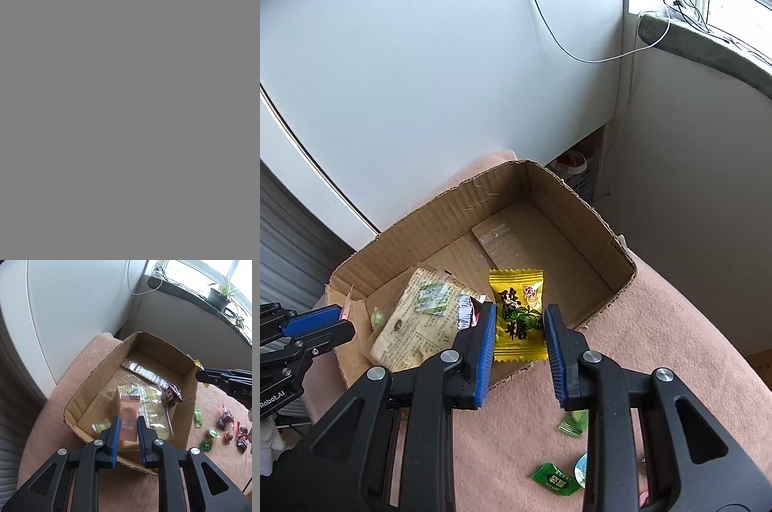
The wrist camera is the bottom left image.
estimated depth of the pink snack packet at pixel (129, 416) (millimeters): 120
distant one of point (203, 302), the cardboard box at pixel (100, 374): point (203, 302)
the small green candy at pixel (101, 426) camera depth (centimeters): 17.4
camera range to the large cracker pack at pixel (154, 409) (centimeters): 18.4
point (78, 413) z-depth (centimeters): 17.2
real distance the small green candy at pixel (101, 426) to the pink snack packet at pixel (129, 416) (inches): 3.0
